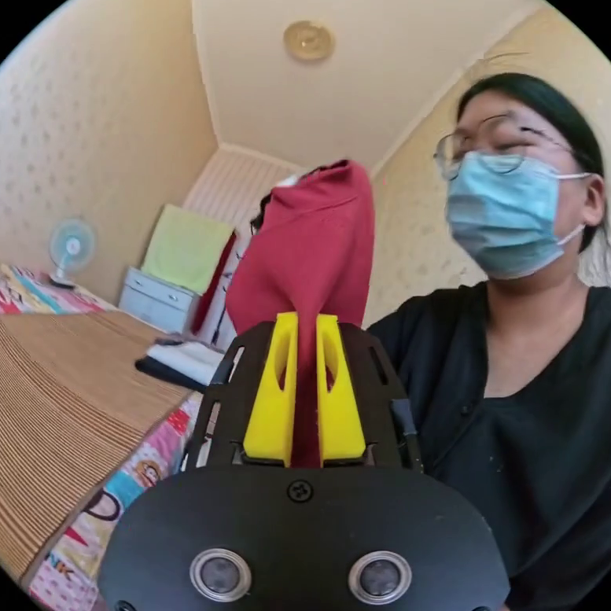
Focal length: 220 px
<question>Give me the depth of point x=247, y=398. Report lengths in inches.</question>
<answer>~2.9in</answer>
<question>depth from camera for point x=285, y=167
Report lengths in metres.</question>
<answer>~3.047m</answer>
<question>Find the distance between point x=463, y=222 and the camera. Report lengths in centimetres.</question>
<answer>~25.4cm</answer>
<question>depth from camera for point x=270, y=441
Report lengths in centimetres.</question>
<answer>~6.1cm</answer>
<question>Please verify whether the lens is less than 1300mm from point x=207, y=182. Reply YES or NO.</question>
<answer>NO</answer>
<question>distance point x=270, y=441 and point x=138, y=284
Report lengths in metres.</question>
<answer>~2.893m</answer>
